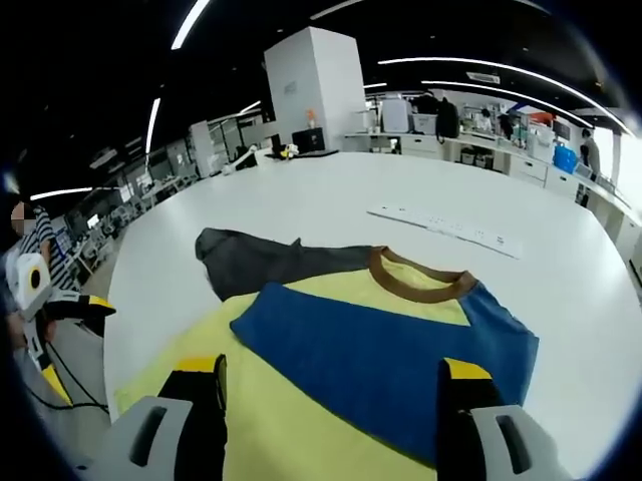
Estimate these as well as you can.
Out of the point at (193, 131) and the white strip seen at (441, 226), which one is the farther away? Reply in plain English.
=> It would be the point at (193, 131).
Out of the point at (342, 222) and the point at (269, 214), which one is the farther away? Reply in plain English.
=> It would be the point at (269, 214).
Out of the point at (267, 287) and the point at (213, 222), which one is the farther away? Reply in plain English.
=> It would be the point at (213, 222).
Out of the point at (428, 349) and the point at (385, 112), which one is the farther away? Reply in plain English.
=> It would be the point at (385, 112).
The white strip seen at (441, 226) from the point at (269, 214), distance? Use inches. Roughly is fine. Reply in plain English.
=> 14 in or so.
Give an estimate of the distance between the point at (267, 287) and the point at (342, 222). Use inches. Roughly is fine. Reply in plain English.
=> Best guess: 7 in.
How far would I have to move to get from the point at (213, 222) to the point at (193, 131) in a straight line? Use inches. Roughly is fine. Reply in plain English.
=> I'd say 228 in.
